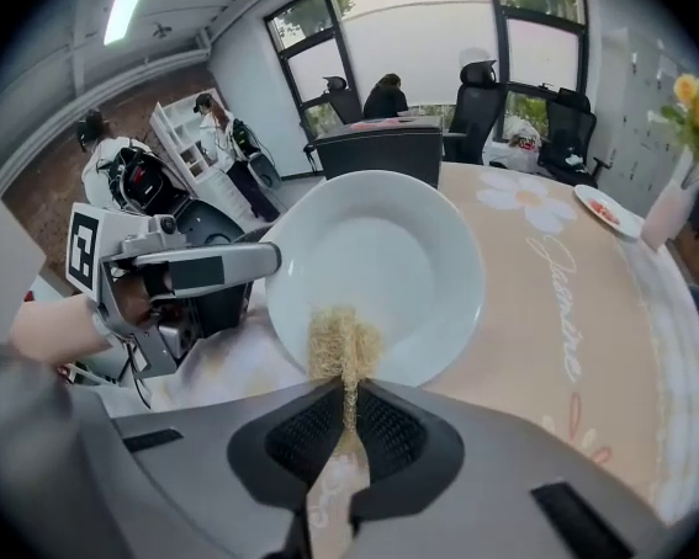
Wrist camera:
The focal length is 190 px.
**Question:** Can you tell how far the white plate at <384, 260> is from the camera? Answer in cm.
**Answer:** 12.5 cm

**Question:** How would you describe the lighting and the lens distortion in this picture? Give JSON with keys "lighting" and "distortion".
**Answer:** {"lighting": "bright indoor", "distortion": "strong fisheye"}

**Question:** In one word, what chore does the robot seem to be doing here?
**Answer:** Dishwashing

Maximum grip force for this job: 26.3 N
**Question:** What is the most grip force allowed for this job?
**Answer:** The maximum grip force allowed is 26.3 N.

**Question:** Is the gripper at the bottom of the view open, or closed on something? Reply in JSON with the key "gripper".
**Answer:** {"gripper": "closed on something"}

